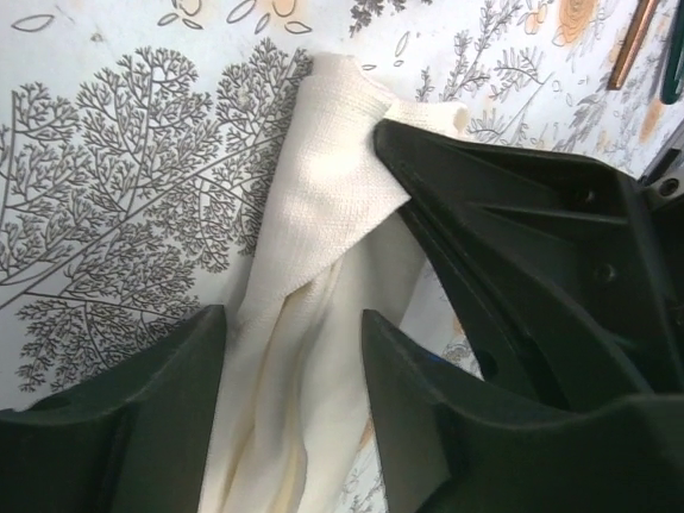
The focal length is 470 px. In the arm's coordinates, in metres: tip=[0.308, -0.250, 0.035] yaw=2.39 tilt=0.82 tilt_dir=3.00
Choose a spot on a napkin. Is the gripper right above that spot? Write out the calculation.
Napkin: at (322, 221)
Spot straight below the gripper: (288, 316)
Gap right in the image ≈ 0.009 m
Gap up in the image ≈ 0.032 m
Image right, in the arm's axes = (cos(yaw), sin(yaw)) = (cos(2.39), sin(2.39)) = (-0.731, 0.683)
Image up, in the arm's axes = (-sin(yaw), cos(yaw)) = (-0.683, -0.731)
Move = gap right × image right + gap up × image up = 0.009 × (-0.731, 0.683) + 0.032 × (-0.683, -0.731) = (-0.028, -0.017) m
Target = tip + move = (0.308, -0.250) + (-0.028, -0.017) = (0.280, -0.267) m
Length of the move = √((-0.028)² + (-0.017)²) = 0.033 m
Lined up (within 0.02 m)? 0.033 ≥ 0.02, so no
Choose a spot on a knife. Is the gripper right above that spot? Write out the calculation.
Knife: at (637, 26)
Spot straight below the gripper: (288, 316)
Gap right in the image ≈ 0.286 m
Gap up in the image ≈ 0.088 m
Image right, in the arm's axes = (cos(yaw), sin(yaw)) = (cos(2.39), sin(2.39)) = (-0.731, 0.683)
Image up, in the arm's axes = (-sin(yaw), cos(yaw)) = (-0.683, -0.731)
Move = gap right × image right + gap up × image up = 0.286 × (-0.731, 0.683) + 0.088 × (-0.683, -0.731) = (-0.269, 0.131) m
Target = tip + move = (0.308, -0.250) + (-0.269, 0.131) = (0.039, -0.119) m
Length of the move = √((-0.269)² + 0.131²) = 0.299 m
Lined up (within 0.02 m)? 0.299 ≥ 0.02, so no
